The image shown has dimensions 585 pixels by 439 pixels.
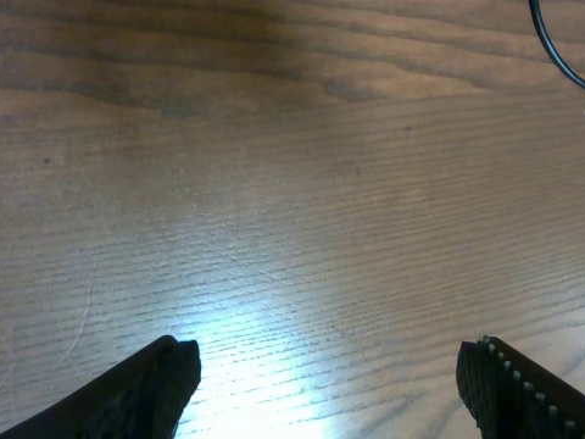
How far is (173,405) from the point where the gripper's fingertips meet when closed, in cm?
3.7

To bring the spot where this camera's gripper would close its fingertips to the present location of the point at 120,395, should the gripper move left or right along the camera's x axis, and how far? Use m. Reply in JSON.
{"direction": "left", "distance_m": 0.039}

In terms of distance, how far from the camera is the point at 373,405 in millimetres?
235

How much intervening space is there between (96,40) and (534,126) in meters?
0.248

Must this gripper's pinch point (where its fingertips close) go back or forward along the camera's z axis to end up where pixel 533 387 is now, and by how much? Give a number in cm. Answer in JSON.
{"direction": "back", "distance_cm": 2.9}

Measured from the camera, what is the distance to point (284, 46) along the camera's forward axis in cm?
19.6

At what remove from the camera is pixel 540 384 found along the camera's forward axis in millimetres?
65

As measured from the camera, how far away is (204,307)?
0.662 feet

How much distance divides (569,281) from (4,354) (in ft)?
1.097

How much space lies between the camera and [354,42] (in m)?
0.204

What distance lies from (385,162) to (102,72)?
0.468ft

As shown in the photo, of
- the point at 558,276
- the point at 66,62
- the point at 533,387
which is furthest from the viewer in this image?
the point at 558,276

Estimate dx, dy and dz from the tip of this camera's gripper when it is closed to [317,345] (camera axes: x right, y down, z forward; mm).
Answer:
(6, 36, 125)

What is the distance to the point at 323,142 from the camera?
20.7 cm

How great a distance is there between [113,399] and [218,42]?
0.163 metres

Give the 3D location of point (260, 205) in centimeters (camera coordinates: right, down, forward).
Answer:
(-1.6, -0.7, 20.2)

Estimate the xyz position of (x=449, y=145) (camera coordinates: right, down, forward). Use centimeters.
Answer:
(9.3, -4.4, 22.6)

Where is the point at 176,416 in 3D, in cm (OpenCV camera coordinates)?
(-2.7, 4.7, 9.6)

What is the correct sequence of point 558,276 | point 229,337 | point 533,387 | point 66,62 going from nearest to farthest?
1. point 533,387
2. point 66,62
3. point 229,337
4. point 558,276

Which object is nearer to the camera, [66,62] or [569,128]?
[66,62]

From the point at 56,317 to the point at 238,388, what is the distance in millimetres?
92

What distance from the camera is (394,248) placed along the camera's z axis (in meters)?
0.225

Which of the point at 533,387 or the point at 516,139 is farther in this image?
the point at 516,139

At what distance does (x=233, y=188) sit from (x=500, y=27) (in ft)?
0.608

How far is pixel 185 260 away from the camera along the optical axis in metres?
0.197

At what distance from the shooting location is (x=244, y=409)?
0.701 feet
